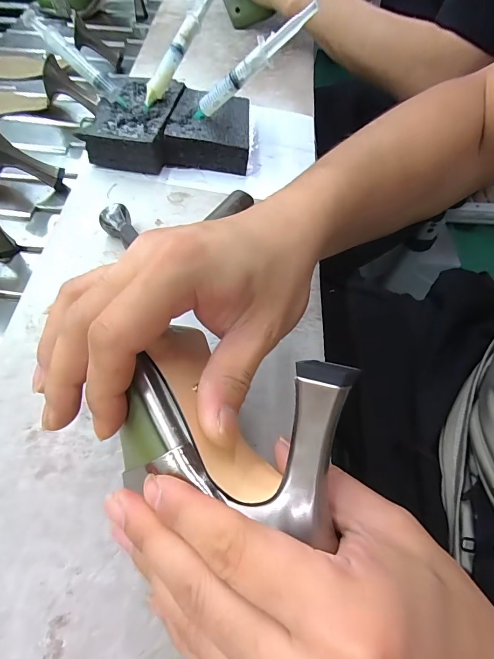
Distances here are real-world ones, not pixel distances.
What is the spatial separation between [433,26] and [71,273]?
53.6 centimetres

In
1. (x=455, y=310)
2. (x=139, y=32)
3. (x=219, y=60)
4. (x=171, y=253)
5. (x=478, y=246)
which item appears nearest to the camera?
(x=171, y=253)

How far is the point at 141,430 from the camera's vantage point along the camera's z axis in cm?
16.5

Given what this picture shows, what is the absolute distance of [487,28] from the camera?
0.510m

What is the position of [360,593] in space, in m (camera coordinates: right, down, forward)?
(0.034, 0.080, 0.105)

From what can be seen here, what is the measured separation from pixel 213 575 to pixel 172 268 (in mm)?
115

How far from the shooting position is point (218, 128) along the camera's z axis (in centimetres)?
38.3

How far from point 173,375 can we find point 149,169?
0.941 ft

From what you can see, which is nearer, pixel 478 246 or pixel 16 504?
pixel 16 504

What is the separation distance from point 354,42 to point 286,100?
0.138m

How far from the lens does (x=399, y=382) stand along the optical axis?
1.352 feet

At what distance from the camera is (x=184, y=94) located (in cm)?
41.4

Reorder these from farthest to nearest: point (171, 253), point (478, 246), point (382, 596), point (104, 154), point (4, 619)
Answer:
point (478, 246), point (104, 154), point (4, 619), point (171, 253), point (382, 596)

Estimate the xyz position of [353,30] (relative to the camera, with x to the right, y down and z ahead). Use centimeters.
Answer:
(14.1, -39.9, 51.3)

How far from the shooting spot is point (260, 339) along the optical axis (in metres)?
0.173

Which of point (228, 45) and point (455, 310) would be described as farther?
point (228, 45)

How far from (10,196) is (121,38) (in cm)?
44.1

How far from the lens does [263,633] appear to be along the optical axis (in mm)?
108

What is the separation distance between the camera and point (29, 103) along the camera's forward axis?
53.4 cm

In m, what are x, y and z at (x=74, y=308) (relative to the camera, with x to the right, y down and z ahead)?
(-0.078, -0.009, 0.161)

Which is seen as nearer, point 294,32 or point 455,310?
point 294,32

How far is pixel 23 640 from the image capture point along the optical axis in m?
0.177

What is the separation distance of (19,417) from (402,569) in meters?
0.242
